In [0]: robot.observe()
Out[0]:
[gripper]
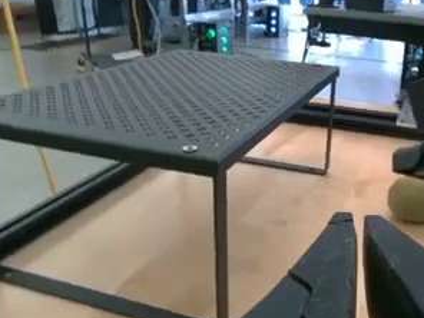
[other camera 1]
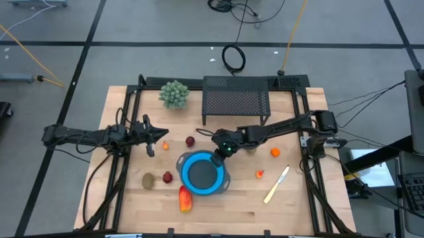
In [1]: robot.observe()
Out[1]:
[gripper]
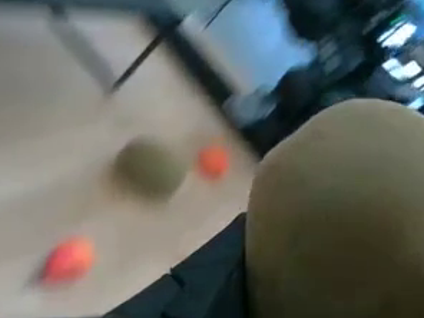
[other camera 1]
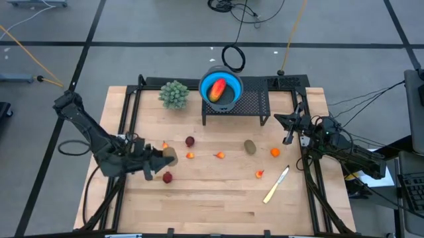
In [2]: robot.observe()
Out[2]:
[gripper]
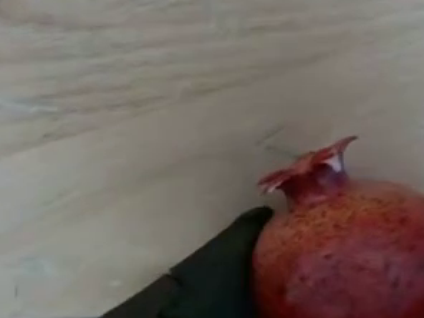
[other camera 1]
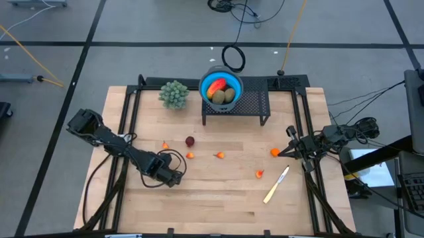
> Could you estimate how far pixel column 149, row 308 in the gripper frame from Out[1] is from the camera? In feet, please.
Relative to the camera, pixel column 149, row 308 in the gripper frame from Out[1] sits at a depth of 0.2 ft.
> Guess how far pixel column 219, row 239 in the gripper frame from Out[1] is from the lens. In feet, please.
The camera is separated from pixel column 219, row 239 in the gripper frame from Out[1] by 0.3 ft.
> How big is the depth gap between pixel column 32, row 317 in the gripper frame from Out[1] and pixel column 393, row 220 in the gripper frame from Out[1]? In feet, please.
The difference in camera distance, pixel column 32, row 317 in the gripper frame from Out[1] minus pixel column 393, row 220 in the gripper frame from Out[1], is 1.0 ft.
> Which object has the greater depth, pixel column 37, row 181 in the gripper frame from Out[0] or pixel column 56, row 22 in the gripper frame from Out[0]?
Comparing pixel column 37, row 181 in the gripper frame from Out[0] with pixel column 56, row 22 in the gripper frame from Out[0], the object at greater depth is pixel column 56, row 22 in the gripper frame from Out[0].
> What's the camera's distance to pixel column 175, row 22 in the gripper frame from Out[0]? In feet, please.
From where the picture was taken, pixel column 175, row 22 in the gripper frame from Out[0] is about 16.2 ft away.
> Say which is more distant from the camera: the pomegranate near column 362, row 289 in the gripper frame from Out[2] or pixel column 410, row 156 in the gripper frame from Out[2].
As for the pomegranate near column 362, row 289 in the gripper frame from Out[2] and pixel column 410, row 156 in the gripper frame from Out[2], the farther away is pixel column 410, row 156 in the gripper frame from Out[2].
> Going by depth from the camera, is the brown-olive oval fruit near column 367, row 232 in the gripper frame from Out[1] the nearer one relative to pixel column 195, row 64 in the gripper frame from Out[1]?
yes
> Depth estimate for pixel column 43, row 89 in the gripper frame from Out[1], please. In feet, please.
Pixel column 43, row 89 in the gripper frame from Out[1] is at a depth of 1.8 ft.
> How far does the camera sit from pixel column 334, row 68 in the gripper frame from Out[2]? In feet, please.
Pixel column 334, row 68 in the gripper frame from Out[2] lies at roughly 0.3 ft from the camera.
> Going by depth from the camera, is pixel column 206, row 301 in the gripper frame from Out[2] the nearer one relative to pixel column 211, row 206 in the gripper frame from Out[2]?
yes
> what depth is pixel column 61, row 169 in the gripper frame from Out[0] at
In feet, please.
The picture puts pixel column 61, row 169 in the gripper frame from Out[0] at a depth of 9.1 ft.
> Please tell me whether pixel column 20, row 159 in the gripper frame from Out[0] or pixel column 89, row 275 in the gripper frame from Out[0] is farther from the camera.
As for pixel column 20, row 159 in the gripper frame from Out[0] and pixel column 89, row 275 in the gripper frame from Out[0], the farther away is pixel column 20, row 159 in the gripper frame from Out[0].
